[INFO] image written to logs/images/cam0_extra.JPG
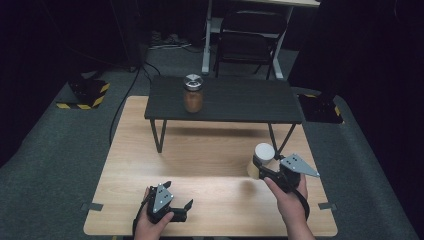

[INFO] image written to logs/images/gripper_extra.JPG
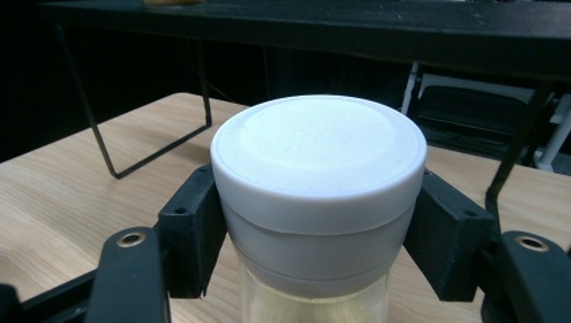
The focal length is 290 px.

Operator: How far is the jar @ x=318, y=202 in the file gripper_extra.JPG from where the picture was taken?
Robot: 59 mm
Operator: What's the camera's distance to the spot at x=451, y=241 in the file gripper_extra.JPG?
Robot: 70 mm
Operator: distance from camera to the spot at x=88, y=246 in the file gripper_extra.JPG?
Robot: 280 mm
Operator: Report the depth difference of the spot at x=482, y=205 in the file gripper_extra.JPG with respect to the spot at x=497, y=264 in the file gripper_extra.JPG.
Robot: 264 mm
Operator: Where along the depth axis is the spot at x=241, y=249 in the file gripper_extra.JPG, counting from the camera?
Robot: 78 mm
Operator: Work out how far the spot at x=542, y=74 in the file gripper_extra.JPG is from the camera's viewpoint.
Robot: 123 mm
